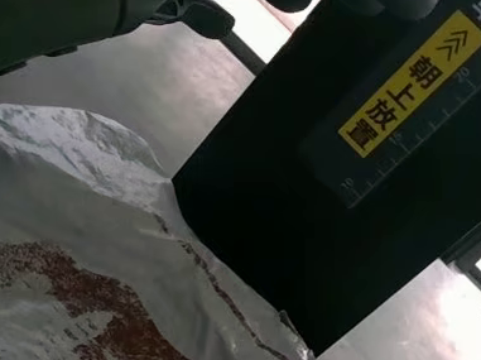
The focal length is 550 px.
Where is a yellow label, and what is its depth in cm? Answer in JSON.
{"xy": [456, 39], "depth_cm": 25.1}
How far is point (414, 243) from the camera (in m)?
0.270
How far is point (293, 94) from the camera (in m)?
0.284
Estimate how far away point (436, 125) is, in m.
0.260
